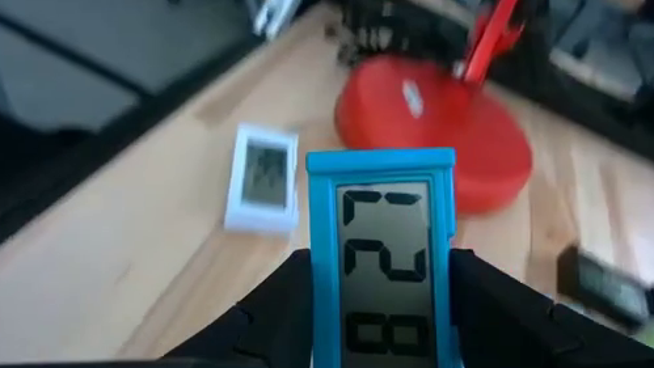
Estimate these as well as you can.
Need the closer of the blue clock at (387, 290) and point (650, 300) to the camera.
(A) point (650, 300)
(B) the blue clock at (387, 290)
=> B
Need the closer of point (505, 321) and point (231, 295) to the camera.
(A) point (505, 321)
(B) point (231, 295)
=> A
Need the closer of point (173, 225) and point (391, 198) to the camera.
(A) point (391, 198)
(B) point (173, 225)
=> A
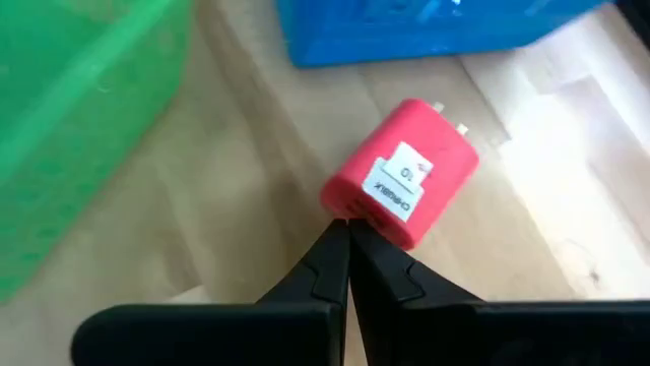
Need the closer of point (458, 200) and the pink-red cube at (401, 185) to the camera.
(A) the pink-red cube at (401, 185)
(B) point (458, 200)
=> A
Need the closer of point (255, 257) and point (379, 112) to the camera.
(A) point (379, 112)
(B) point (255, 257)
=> B
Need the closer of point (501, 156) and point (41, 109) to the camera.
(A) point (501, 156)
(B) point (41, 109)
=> B
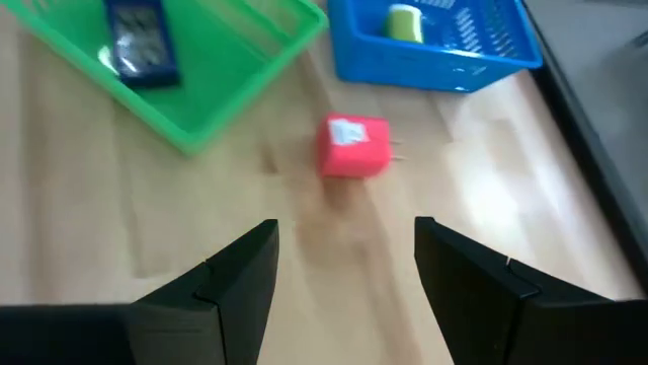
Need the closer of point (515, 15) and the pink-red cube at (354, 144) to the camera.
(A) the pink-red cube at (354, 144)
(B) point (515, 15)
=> A
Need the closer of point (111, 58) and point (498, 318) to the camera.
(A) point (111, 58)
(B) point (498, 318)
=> B
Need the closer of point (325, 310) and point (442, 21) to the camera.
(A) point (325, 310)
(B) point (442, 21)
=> A
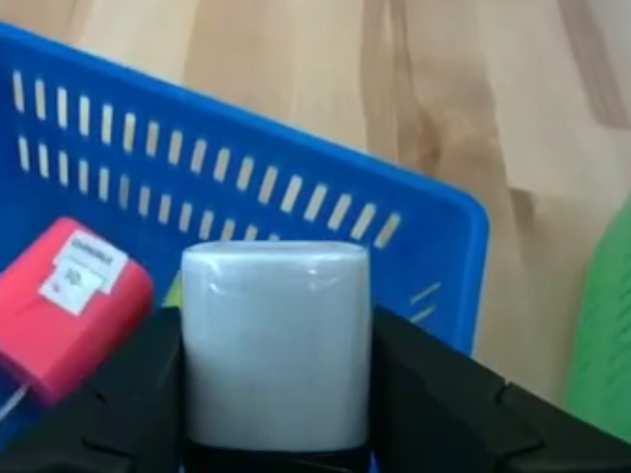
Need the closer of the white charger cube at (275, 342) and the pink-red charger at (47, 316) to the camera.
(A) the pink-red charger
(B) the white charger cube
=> B
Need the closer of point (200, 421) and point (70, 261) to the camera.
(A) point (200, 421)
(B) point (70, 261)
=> A
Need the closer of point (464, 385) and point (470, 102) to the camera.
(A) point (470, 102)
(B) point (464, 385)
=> B
